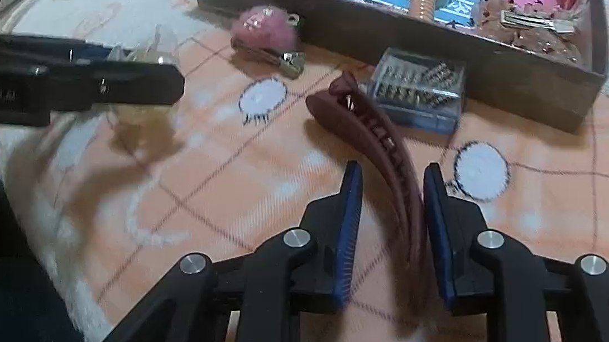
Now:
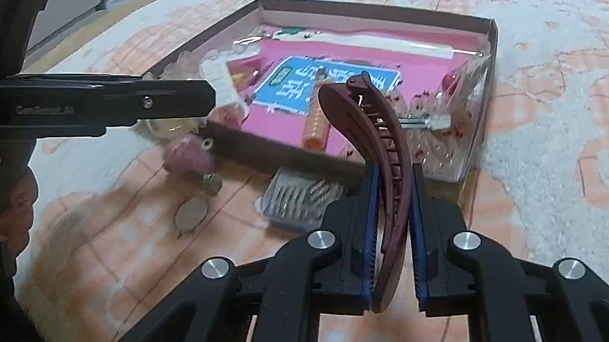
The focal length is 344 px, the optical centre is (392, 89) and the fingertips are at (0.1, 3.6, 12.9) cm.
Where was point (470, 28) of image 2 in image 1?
out of view
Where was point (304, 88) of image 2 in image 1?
out of view
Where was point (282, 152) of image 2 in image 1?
[392, 30]
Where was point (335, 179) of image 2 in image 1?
[459, 63]
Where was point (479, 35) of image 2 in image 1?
out of view
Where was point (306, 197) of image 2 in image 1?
[421, 81]
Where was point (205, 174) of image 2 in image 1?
[286, 53]
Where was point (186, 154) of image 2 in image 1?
[264, 27]
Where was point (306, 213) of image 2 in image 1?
[423, 97]
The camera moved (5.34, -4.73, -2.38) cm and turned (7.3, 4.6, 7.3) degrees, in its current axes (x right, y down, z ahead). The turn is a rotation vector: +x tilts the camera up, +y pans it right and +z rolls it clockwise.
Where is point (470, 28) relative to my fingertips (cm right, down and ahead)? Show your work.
Match in image 1: out of view, so can't triangulate
Depth by eye ≈ 35.7 cm
Right of the camera ≈ 8.3 cm
Down from the camera ≈ -6.6 cm
Offset = (right, down, depth) − fingertips = (8.3, -6.6, 35.7) − (0.1, 3.6, 12.9) = (8.2, -10.2, 22.8) cm
Between the fingers? no
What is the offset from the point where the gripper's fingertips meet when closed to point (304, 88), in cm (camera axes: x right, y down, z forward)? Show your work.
Match in image 1: out of view, so can't triangulate
Depth by eye ≈ 30.6 cm
Right of the camera ≈ -8.0 cm
Down from the camera ≈ 0.0 cm
Offset = (right, down, depth) − fingertips = (-8.0, 0.0, 30.6) − (0.1, 3.6, 12.9) = (-8.1, -3.6, 17.7) cm
Between the fingers? no
